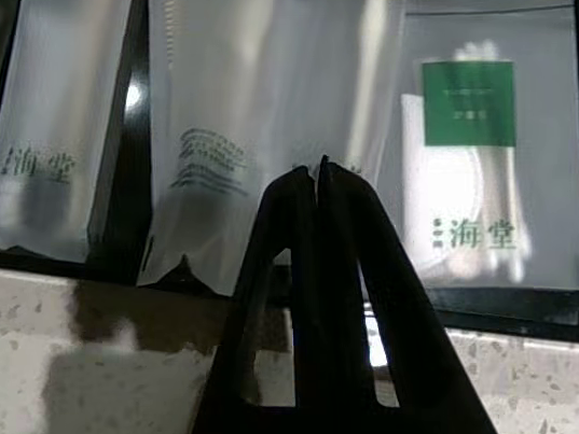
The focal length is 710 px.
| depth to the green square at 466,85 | 8.7 in. |
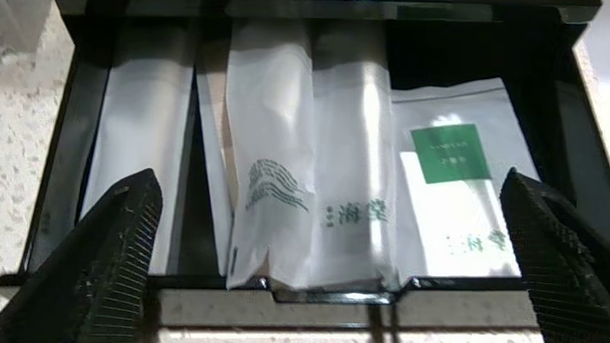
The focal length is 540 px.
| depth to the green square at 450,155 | 8.8 in. |
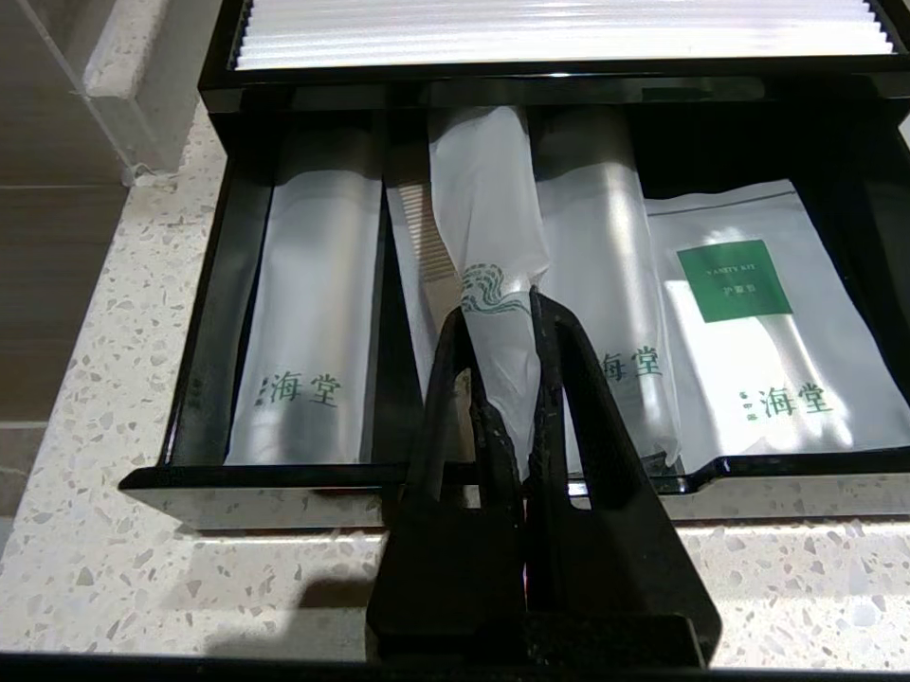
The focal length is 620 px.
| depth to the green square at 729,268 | 7.6 in. |
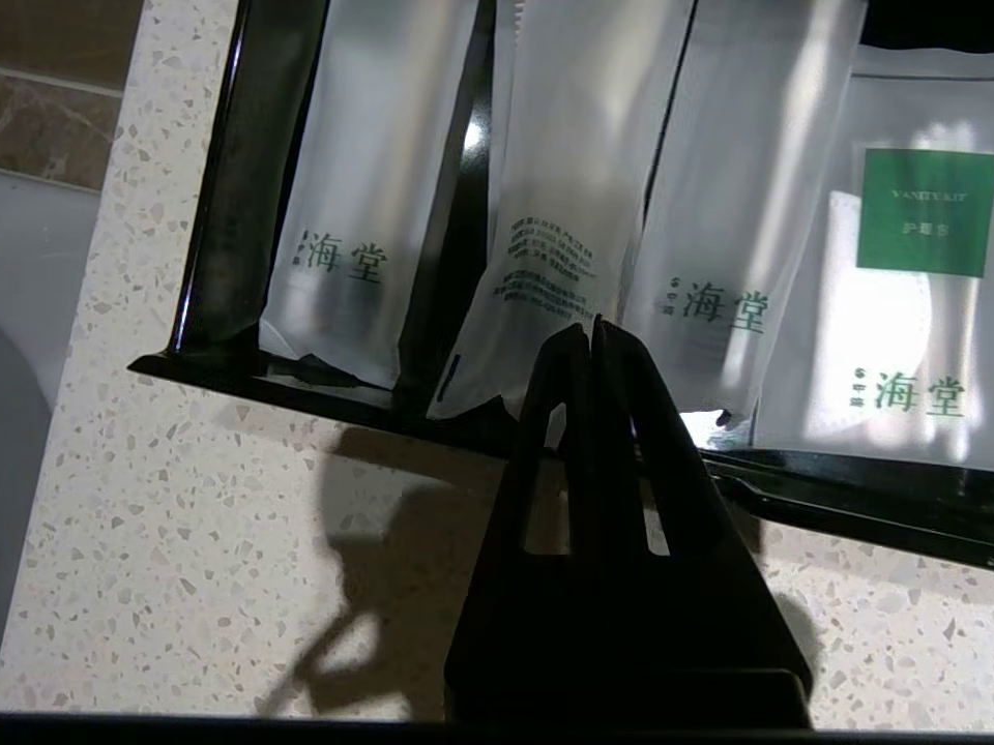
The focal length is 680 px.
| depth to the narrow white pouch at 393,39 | 6.3 in. |
